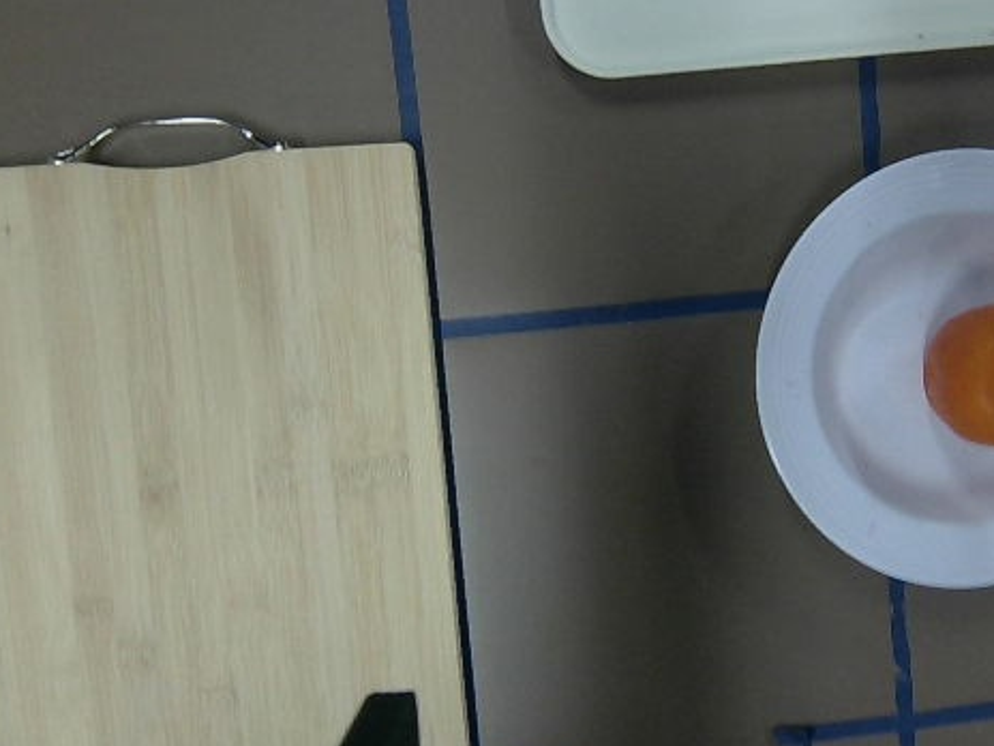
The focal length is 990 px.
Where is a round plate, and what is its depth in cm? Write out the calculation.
Location: (950, 232)
Edge pixels: (964, 151), (964, 586)
Size in pixels = 586 − 151 = 435 px
Real size ≈ 22.5 cm
Distance = focal length × real size / size in pixels = 990 × 22.5 / 435 = 51.2 cm
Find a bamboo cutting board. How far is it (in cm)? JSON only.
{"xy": [191, 425], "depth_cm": 50.3}
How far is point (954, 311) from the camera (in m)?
0.536
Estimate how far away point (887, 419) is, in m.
0.534
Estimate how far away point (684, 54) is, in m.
0.515
